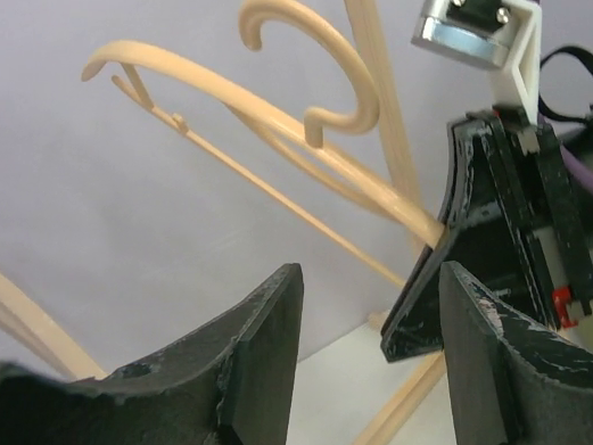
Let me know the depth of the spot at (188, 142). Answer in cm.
around 54.0 cm
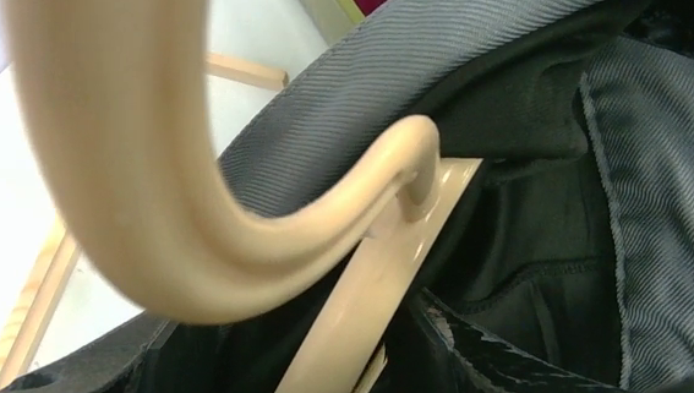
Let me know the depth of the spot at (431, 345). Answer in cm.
around 9.0 cm
